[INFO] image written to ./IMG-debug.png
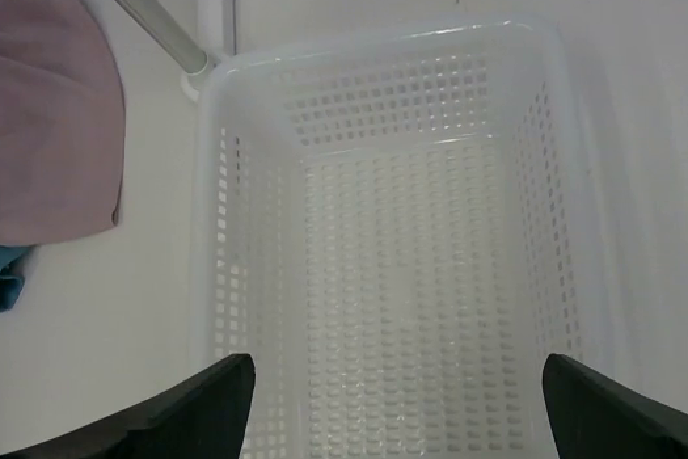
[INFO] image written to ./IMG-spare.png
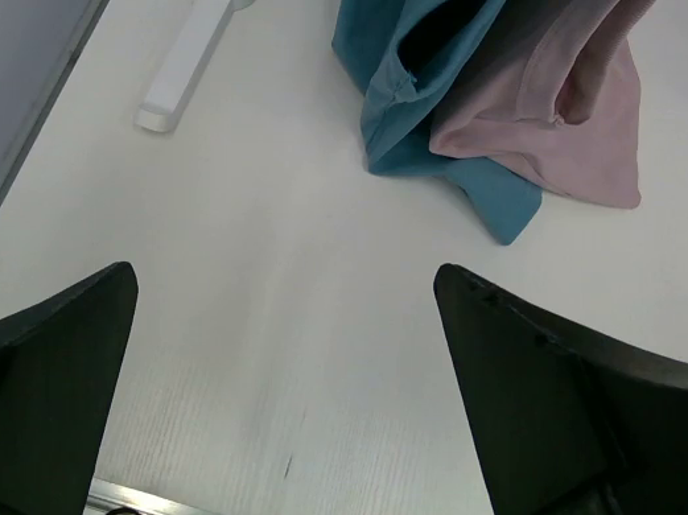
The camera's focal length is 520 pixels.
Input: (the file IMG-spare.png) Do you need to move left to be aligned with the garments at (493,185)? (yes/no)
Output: No
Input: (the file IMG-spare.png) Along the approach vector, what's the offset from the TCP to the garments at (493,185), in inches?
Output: About 8.8in
